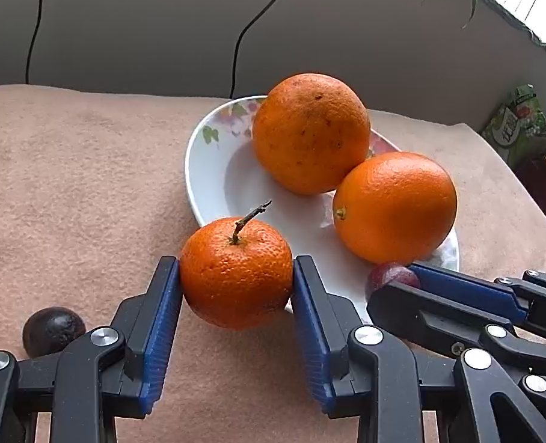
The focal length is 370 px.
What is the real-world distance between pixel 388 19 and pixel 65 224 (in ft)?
1.557

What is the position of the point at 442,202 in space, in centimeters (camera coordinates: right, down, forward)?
(9.2, -0.8, 18.5)

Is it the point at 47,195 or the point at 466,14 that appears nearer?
the point at 47,195

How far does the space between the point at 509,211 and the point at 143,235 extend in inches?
14.62

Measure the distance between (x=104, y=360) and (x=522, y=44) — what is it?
2.826ft

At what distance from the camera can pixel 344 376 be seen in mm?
76

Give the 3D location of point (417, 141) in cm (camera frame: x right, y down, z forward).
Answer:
(15.5, -8.0, 36.6)

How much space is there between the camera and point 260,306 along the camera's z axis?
0.106m

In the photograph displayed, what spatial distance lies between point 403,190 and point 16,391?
0.178 meters

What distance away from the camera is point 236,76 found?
0.421m

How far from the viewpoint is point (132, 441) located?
0.118 m

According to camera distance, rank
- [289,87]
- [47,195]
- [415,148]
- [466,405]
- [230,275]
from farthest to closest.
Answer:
[415,148], [289,87], [47,195], [230,275], [466,405]

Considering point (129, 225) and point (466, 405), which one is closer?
point (466, 405)

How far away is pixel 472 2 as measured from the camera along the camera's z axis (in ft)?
1.035

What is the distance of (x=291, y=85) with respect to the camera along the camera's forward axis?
20.1cm

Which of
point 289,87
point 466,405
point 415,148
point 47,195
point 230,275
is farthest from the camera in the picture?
point 415,148

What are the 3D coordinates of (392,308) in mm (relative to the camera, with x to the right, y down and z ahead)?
(43, 32, 125)

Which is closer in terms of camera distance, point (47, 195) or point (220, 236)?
point (220, 236)

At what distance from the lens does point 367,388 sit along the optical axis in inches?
2.86

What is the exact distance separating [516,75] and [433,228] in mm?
741

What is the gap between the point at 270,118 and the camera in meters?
0.199

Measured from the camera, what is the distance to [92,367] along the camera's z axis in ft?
0.221

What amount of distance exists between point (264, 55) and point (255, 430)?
1.304ft
